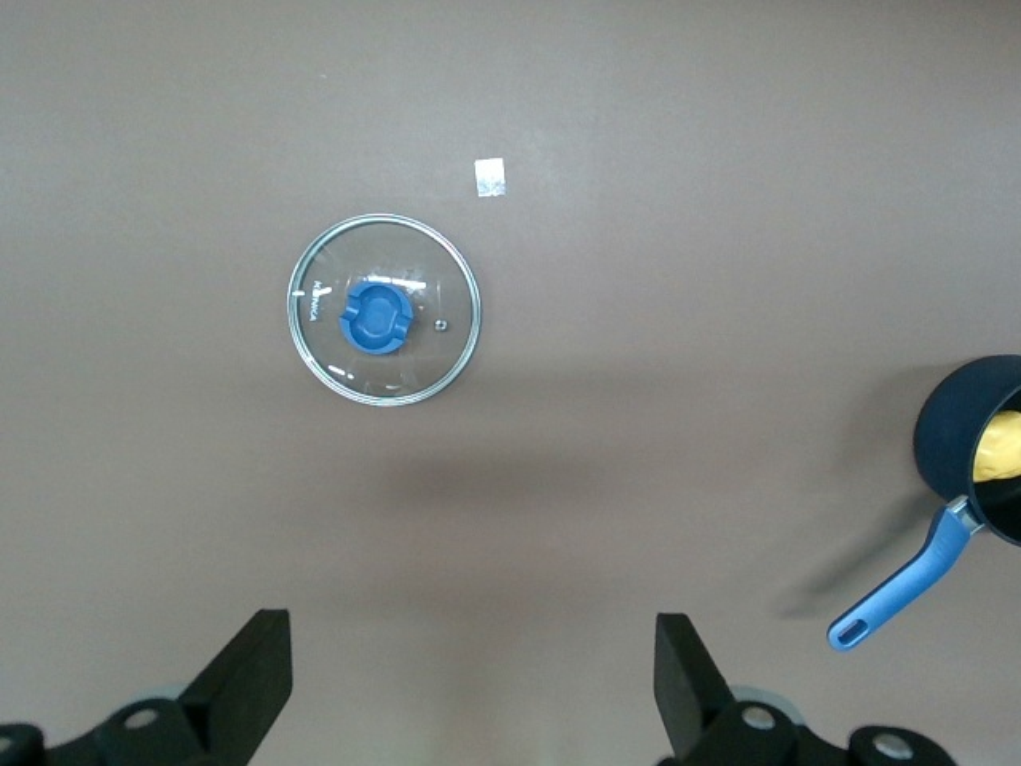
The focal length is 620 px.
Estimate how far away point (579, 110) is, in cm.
52.1
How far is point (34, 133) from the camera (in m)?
0.510
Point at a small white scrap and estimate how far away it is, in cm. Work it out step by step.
Location: (492, 177)
Edges: (488, 158), (492, 196)
Size in the image = sqrt((492 - 488)^2 + (196 - 158)^2) = 38 px
Actual size: about 3.2 cm
Distance from the camera = focal length * actual size / size in the image = 620 * 3.2 / 38 = 52.2 cm
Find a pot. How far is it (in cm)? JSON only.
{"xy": [950, 431], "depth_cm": 56.4}
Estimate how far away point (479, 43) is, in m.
0.506
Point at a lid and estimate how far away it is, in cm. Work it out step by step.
Location: (383, 310)
Edges: (287, 309), (480, 309)
Size in the image = 480 - 287 = 193 px
Actual size: about 17.2 cm
Distance from the camera = focal length * actual size / size in the image = 620 * 17.2 / 193 = 55.3 cm
